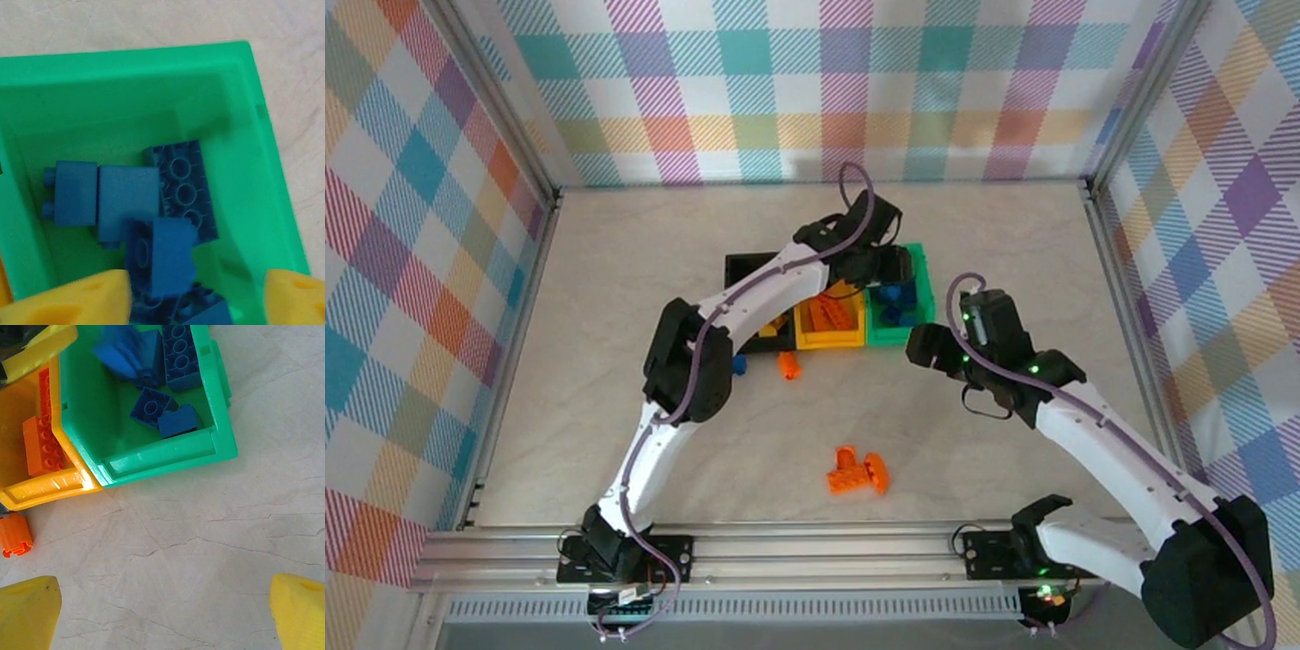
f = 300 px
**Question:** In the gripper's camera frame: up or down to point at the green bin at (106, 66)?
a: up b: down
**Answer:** a

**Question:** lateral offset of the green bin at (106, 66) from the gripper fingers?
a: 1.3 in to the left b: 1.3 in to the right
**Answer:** a

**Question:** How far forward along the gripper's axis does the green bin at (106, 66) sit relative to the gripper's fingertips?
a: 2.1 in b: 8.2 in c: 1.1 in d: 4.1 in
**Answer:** a

